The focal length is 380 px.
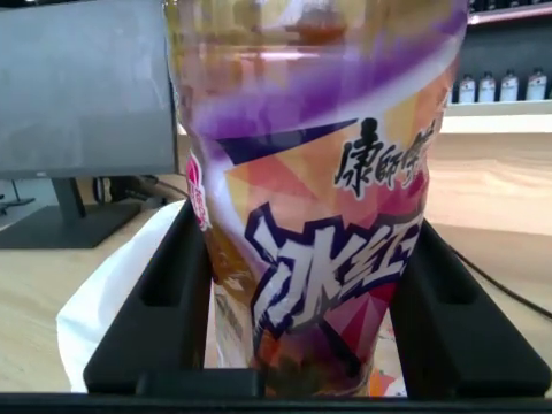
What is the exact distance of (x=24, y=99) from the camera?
0.637 m

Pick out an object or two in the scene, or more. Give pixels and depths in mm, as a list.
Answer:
- bottle (315, 230): 77 mm
- bag (94, 306): 266 mm

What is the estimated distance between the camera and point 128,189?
80.8cm

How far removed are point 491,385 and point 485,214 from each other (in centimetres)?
54.5

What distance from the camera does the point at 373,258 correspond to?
0.085m

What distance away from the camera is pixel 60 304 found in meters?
0.463

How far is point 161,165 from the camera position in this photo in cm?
61.4

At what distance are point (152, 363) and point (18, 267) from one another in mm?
637

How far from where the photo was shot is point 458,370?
0.068m

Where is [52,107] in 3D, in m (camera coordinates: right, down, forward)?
(-0.386, -0.171, 0.638)

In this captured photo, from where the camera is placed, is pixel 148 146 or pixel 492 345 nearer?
pixel 492 345

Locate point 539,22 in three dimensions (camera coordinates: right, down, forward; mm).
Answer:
(1090, -766, 1592)

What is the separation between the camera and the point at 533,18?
5.170 ft

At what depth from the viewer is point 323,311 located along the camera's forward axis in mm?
89

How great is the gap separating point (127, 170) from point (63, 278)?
7.81 inches

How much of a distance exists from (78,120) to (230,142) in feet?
2.184

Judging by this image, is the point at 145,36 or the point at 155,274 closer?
the point at 155,274

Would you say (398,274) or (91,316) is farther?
(91,316)
